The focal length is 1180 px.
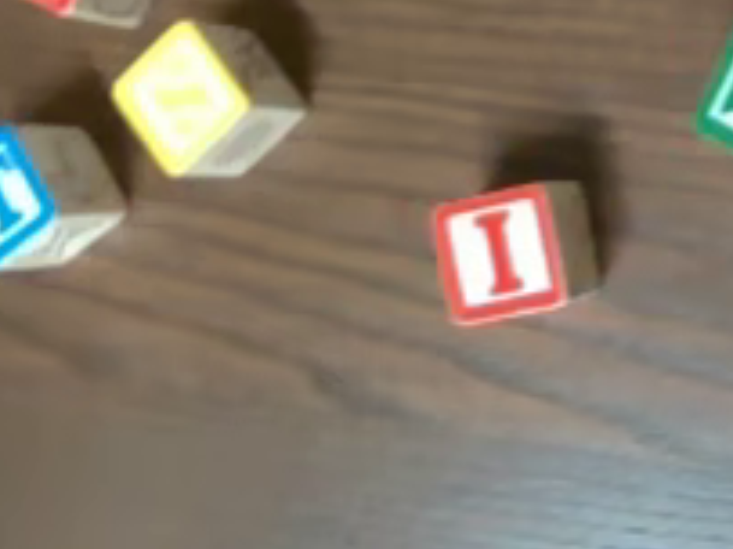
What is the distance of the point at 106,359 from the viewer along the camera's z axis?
37.5cm

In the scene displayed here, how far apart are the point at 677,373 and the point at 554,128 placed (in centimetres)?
7.2

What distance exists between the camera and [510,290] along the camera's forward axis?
0.922 feet

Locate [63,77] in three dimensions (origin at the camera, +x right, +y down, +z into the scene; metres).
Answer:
(-0.085, -0.058, 0.374)

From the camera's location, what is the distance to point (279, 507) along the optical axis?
35.2 cm

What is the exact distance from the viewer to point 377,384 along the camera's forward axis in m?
0.33

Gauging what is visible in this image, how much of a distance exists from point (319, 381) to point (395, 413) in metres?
0.03

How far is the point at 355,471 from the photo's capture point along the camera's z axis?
339mm

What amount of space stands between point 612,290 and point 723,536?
0.229 ft

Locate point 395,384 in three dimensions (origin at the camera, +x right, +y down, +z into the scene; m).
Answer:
(0.010, 0.030, 0.332)

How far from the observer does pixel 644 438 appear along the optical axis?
0.30 metres

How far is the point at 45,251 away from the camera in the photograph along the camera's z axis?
0.36 metres

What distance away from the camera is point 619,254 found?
298mm

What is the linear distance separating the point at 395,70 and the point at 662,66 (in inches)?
2.93

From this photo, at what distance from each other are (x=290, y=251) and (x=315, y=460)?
6.0 cm

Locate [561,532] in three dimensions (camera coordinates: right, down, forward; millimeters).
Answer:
(53, 69, 312)

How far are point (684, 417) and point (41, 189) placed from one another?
18.1 centimetres

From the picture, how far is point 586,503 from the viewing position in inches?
12.12
